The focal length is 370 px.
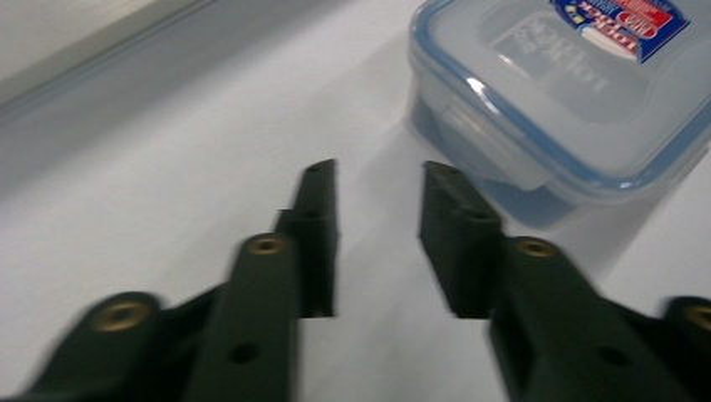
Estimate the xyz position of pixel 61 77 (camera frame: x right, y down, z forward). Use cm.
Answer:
(-13.4, -5.6, 16.5)

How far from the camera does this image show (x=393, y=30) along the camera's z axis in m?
0.190

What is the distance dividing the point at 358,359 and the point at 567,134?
0.097m

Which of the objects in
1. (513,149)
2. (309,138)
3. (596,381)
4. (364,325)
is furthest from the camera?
(309,138)

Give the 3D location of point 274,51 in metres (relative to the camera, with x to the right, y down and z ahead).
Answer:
(-0.041, -0.075, 0.182)

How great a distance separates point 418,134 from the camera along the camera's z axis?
16.3 cm

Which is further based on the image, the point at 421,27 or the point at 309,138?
the point at 309,138

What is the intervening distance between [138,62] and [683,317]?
21.6 cm

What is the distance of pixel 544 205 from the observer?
13.2cm

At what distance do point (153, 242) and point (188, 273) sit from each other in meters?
0.020

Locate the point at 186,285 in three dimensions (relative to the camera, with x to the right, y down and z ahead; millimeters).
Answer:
(-62, 31, 132)

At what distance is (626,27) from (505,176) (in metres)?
0.064

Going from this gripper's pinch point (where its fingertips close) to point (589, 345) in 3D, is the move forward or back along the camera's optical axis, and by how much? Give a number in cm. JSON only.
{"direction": "back", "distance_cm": 5.9}

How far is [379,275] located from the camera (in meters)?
0.136

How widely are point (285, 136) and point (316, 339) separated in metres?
0.086

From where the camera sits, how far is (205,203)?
0.146 meters

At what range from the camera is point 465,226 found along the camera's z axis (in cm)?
8.0

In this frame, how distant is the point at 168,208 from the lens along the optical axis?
14.5 cm

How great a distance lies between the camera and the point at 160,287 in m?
0.132

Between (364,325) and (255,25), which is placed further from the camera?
(255,25)

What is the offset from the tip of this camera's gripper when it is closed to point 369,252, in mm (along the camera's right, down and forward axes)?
(-4, 18, 28)

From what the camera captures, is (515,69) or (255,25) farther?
(255,25)

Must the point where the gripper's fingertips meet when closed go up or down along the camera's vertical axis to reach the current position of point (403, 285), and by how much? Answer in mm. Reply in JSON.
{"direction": "down", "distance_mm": 29}

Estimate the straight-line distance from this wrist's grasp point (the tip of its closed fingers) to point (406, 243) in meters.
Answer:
0.035

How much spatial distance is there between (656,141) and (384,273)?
9.4 cm

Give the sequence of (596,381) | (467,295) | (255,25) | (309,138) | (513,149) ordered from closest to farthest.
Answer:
(596,381), (467,295), (513,149), (309,138), (255,25)

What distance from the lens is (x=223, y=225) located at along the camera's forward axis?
0.143m
